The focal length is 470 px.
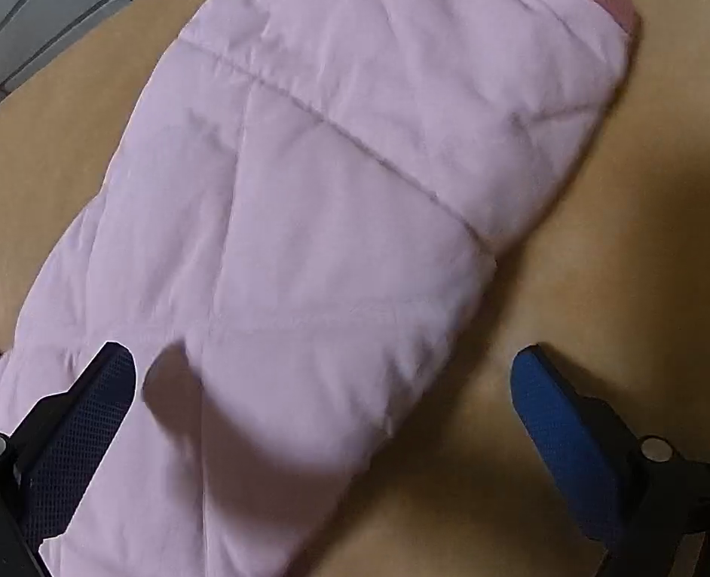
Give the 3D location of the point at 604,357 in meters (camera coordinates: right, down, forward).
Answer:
(0.058, 0.018, 0.096)

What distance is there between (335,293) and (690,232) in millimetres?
86

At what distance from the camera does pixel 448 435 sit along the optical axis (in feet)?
0.36

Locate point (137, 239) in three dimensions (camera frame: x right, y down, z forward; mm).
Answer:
(-68, -14, 134)

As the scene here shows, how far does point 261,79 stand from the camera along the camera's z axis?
12.1 cm

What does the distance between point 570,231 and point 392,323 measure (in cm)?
5.0

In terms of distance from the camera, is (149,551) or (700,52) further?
(149,551)

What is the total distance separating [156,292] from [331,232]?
0.195ft

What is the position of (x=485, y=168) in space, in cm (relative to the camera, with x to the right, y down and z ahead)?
(2.8, -2.4, 9.2)

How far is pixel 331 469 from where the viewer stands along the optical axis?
0.10 meters

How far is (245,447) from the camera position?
0.341ft

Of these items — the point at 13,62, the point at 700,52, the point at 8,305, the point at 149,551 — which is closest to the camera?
the point at 700,52

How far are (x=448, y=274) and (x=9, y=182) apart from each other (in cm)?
34.6

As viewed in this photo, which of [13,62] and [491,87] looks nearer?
[491,87]

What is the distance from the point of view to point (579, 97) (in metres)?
0.09

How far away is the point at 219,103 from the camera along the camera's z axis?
127 mm

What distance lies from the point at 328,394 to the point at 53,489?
0.202 ft

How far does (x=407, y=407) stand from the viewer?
3.97 inches

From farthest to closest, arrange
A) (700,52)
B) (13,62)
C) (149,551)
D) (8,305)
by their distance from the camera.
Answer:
(13,62), (8,305), (149,551), (700,52)

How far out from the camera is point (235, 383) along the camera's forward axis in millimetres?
107

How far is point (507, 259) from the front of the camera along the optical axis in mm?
111

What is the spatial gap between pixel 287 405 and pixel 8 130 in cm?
40.1
